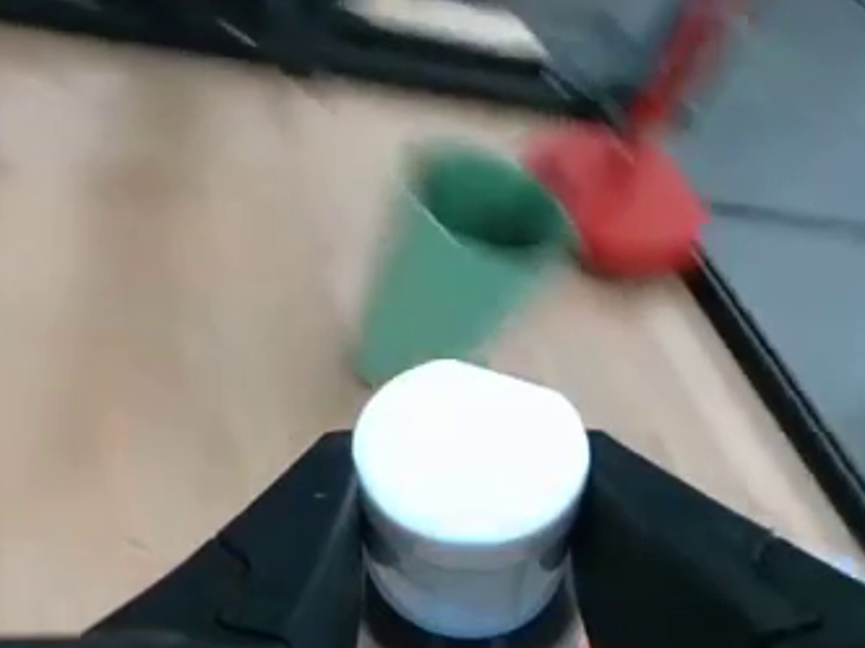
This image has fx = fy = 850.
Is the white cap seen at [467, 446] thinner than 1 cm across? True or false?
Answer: False.
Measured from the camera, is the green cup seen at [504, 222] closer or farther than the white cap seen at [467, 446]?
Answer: Farther.
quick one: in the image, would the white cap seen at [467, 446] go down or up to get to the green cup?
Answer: Up.
